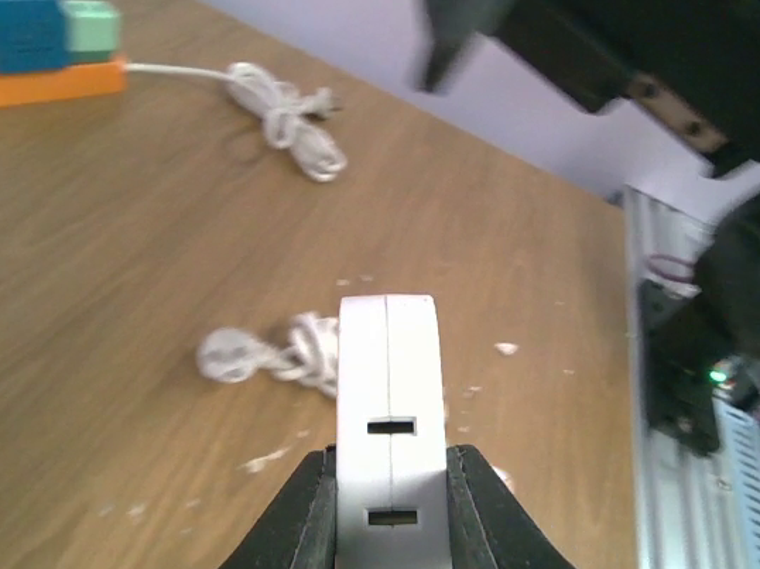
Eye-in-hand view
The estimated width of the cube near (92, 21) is 4.2 centimetres.
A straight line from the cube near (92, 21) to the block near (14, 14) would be 6.2 centimetres long.
